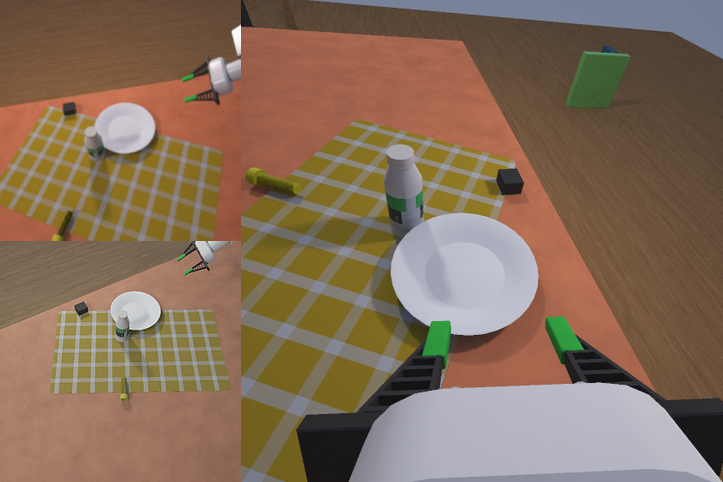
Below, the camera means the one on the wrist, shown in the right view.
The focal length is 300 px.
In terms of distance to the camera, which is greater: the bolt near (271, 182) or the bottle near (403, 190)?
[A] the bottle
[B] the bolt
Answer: B
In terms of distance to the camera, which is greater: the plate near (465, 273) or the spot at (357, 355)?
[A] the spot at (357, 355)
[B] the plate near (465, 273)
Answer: B
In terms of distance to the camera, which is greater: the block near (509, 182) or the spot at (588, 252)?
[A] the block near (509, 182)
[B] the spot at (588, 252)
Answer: B
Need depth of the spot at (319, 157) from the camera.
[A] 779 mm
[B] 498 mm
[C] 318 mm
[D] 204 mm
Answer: B
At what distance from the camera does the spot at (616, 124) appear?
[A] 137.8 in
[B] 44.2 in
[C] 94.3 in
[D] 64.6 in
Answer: C
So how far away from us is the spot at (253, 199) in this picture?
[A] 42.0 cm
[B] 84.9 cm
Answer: A
